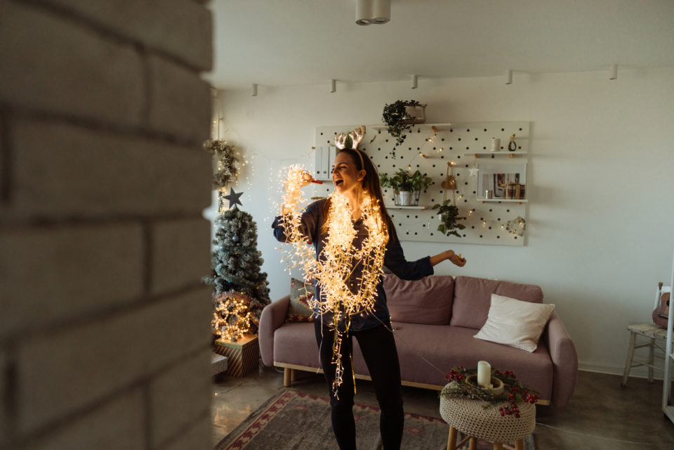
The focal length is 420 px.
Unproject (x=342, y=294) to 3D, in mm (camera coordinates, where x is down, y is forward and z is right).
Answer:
(307, 1877, 27)

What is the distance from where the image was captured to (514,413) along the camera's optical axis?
2049 mm

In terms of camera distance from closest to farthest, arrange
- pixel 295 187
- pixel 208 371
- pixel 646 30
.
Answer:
pixel 208 371 → pixel 295 187 → pixel 646 30

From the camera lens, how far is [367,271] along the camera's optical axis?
1.96 meters

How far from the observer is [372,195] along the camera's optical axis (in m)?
2.10

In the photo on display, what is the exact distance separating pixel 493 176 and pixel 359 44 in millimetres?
1788

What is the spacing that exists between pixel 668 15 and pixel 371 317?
274cm

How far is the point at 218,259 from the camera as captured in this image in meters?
3.92

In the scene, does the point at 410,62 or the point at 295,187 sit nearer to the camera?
the point at 295,187

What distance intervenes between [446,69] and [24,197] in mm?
4095

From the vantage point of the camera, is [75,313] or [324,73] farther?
[324,73]

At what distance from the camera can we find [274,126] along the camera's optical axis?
473cm

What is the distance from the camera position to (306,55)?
11.9 feet

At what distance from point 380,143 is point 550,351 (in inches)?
96.6

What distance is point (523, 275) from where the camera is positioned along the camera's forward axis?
4086 mm

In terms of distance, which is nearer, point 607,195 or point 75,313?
point 75,313

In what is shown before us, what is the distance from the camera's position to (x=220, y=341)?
367 cm

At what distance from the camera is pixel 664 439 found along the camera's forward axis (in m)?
2.79

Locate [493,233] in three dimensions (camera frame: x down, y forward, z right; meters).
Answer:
(0.08, 4.11, 1.52)

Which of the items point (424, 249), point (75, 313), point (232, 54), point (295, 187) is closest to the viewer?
point (75, 313)

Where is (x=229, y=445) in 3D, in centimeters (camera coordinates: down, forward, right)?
(135, 259, -66)

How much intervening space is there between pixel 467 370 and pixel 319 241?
121cm

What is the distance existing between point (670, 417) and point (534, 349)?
0.97 metres
